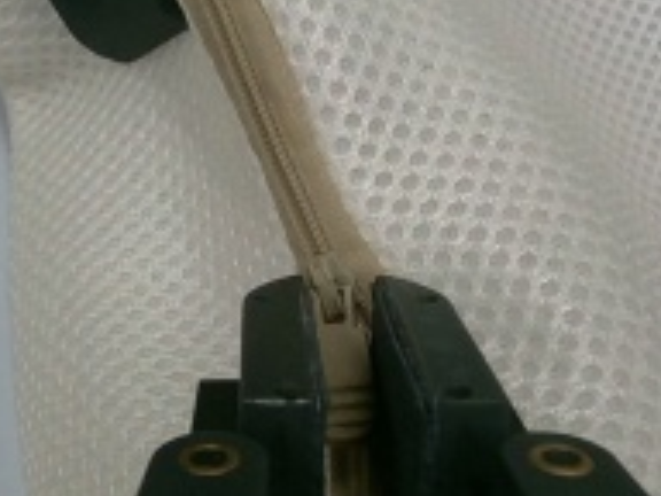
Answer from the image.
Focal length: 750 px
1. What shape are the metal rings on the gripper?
Round, like small ovals.
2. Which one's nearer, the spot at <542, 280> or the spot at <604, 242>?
The spot at <542, 280>.
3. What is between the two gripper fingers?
The end of a tan zipper is between the two dark gripper fingers.
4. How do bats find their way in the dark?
Many bats use echolocation, making calls and listening for the echoes.
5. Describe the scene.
A dark two-fingered gripper reaches in from the bottom, with its fingers on either side of a tan zipper's end. The zipper runs up across white mesh fabric full of small holes. Part of another dark object shows at the top left.
